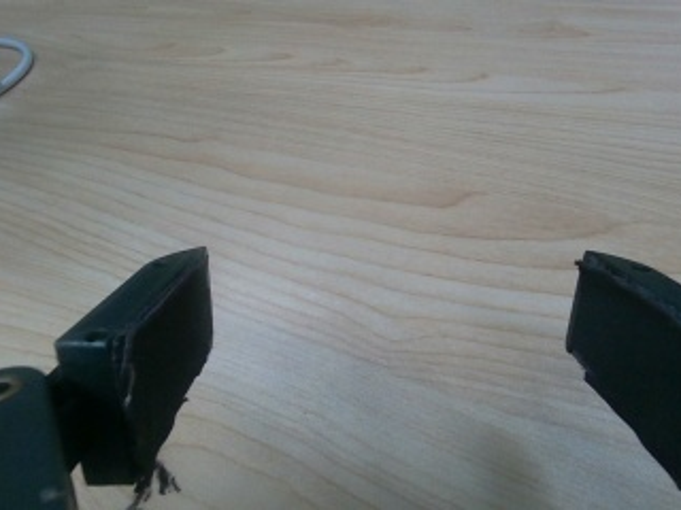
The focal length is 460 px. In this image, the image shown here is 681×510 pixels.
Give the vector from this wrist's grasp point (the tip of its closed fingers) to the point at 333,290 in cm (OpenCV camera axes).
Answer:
(-1.2, 0.5, 4.1)

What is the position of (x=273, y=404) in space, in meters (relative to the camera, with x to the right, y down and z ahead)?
(-0.018, 0.041, 0.127)

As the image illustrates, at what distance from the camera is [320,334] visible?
5.58 inches

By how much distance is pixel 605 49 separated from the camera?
248mm

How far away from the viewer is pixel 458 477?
0.361 feet

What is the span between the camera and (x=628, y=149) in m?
0.188

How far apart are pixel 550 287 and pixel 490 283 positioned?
0.060ft

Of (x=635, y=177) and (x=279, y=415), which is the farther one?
(x=635, y=177)

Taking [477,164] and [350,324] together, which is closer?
[350,324]

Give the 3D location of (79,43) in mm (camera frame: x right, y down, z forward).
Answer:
(-188, -153, 333)

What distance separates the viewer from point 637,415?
0.253ft

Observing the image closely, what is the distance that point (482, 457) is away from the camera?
112 millimetres

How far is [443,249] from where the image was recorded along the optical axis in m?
0.161

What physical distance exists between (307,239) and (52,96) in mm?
212

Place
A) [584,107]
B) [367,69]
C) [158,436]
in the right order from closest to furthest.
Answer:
[158,436], [584,107], [367,69]

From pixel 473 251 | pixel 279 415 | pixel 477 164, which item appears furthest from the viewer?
pixel 477 164

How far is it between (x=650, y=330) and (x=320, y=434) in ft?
0.264

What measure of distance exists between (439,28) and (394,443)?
0.260 metres

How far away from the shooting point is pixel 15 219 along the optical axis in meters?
0.197

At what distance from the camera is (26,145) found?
0.240 meters

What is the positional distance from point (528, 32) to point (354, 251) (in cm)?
20.1

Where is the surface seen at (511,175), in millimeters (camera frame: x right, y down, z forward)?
(69, -32, 184)

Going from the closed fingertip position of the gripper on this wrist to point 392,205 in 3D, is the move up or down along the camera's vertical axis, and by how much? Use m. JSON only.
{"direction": "up", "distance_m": 0.026}

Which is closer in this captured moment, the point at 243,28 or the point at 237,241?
the point at 237,241

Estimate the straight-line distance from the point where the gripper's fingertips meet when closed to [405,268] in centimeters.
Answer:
4.6

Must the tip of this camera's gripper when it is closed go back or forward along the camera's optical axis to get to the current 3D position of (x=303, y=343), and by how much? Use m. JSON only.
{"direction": "forward", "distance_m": 0.028}

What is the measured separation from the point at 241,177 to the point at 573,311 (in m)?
0.147
